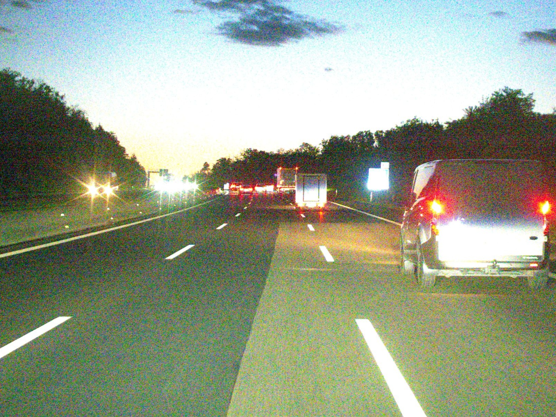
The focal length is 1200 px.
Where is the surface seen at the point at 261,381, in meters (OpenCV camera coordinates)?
(-0.13, 1.38, 9.63)

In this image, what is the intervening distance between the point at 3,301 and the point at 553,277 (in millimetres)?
7313

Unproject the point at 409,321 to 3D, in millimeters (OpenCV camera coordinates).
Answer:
(1539, 1313, 13968)

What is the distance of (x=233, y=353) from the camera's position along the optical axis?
11.3 metres

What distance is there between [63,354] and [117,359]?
653 millimetres

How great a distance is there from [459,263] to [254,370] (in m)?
6.60

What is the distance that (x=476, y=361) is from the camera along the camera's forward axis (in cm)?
1075

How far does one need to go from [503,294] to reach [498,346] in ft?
19.7

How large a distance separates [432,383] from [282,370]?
54.5 inches

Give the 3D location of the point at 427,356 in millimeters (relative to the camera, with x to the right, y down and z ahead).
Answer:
(1389, 1364, 11084)

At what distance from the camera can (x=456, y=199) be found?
16.2m

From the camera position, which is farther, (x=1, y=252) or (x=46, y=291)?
(x=1, y=252)

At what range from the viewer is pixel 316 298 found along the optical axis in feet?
55.2

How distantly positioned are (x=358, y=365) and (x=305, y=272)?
37.1ft

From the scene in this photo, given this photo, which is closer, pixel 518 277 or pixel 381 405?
pixel 381 405

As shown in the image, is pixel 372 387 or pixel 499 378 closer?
pixel 372 387

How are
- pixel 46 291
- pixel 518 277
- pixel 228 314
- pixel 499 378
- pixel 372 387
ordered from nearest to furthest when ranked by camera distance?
pixel 372 387, pixel 499 378, pixel 228 314, pixel 518 277, pixel 46 291

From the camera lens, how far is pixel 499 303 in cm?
1626

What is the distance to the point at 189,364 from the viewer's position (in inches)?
411

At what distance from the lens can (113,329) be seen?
12973 mm

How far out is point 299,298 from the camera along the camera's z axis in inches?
660

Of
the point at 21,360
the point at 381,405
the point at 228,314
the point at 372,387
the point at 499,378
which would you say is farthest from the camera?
the point at 228,314

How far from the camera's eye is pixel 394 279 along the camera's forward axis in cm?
2041
